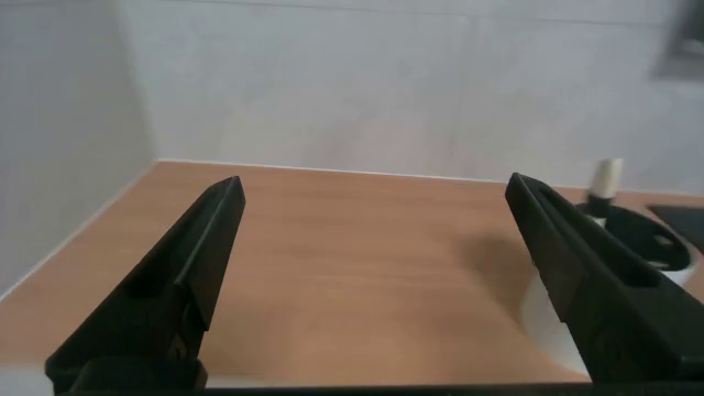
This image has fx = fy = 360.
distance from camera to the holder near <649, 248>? 43.1 cm
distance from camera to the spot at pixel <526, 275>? 65.6 cm
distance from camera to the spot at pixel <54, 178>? 65.7 cm
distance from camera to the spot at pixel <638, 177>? 93.4 cm
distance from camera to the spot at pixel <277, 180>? 88.7 cm
